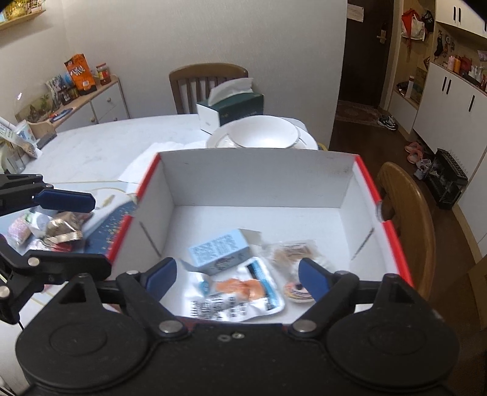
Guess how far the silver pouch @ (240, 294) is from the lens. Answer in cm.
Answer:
25.2 cm
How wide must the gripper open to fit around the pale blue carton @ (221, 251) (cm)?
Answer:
4.3 cm
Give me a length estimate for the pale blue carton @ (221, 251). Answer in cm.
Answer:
8.7 cm
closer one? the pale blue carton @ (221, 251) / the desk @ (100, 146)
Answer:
The pale blue carton
